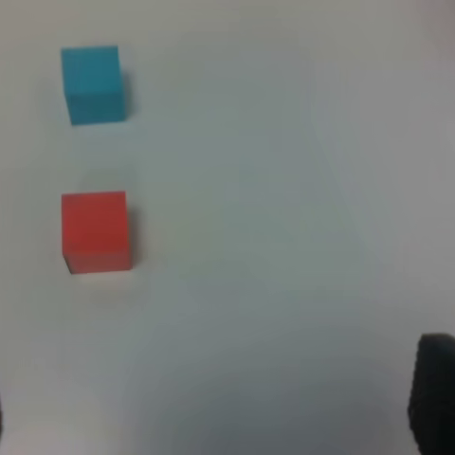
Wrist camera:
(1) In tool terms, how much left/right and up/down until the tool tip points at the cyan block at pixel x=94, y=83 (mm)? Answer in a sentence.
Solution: The planar move that aligns the end effector with the cyan block at pixel x=94, y=83 is 58 millimetres left and 19 millimetres up.
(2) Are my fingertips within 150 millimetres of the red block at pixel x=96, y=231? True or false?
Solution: false
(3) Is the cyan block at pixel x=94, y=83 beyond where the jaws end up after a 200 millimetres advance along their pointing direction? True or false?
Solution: true
